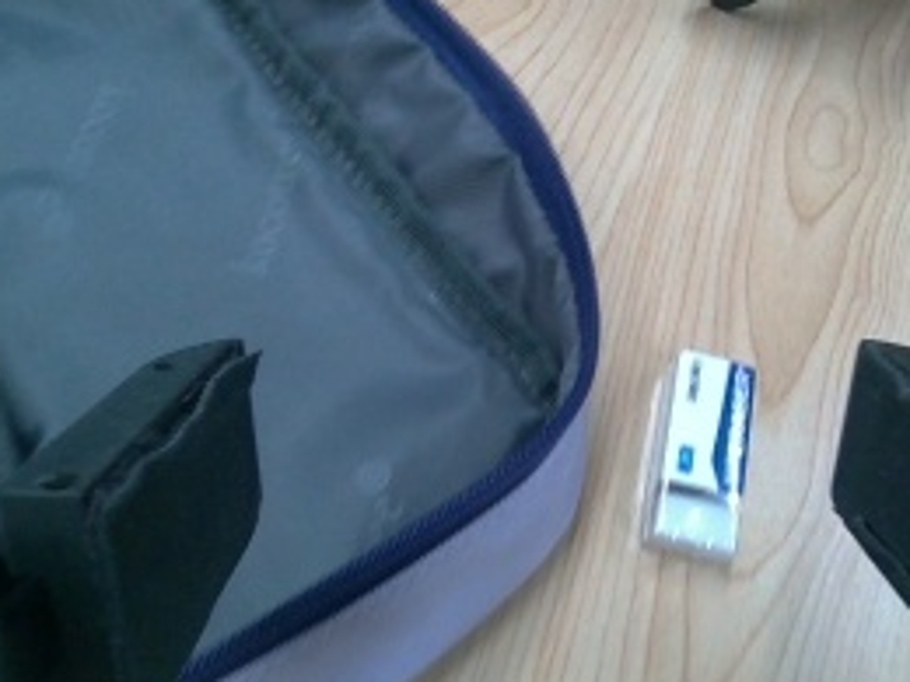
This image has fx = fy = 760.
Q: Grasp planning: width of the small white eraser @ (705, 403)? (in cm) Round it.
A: 2
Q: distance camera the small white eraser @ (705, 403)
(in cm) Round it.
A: 16
